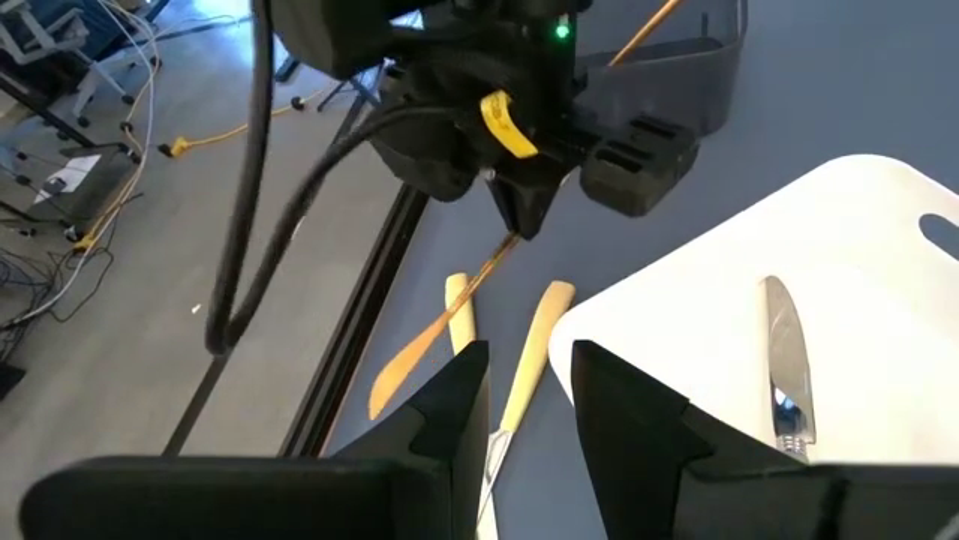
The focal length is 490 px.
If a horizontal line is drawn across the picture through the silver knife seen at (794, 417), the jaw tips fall above it.
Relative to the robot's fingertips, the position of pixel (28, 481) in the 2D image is lower.
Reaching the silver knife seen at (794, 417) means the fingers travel 14.8cm right, 9.6cm down and 11.0cm forward.
